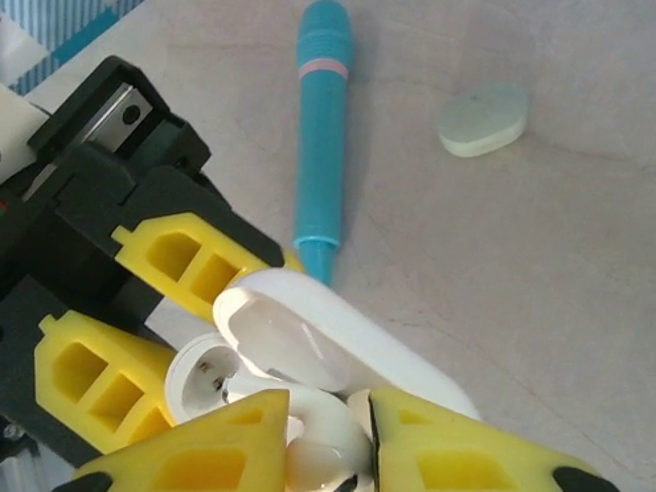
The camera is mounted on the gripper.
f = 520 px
How far is pixel (195, 244) from me, looking through this camera? [mm]

119

Give an estimate of the distance between pixel (515, 187) and pixel (439, 415). [mm]

284

For pixel (134, 390) and pixel (536, 123), whose distance to the camera is larger?

pixel (536, 123)

Pixel (495, 329): how much farther than pixel (439, 415)? [mm]

229

What's the range from the camera to pixel (515, 187)? [mm]

336

distance camera pixel (529, 311)
[mm]

306

how far is pixel (134, 390) from pixel (529, 311) in real life
[mm]

249

